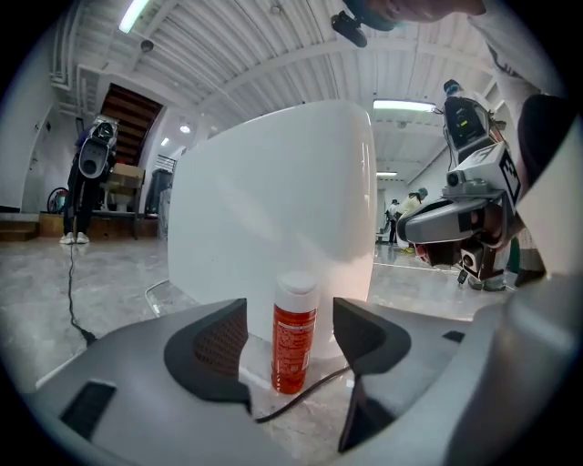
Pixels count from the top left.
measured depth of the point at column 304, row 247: 0.25m
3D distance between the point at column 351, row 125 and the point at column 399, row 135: 4.35m
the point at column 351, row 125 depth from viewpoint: 0.22m
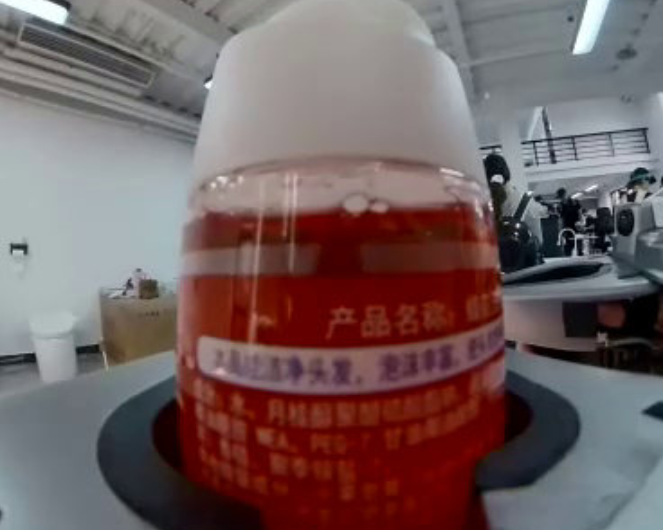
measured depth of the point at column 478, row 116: 2.80m
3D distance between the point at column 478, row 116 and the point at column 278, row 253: 3.81m
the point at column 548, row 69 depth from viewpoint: 2.02m
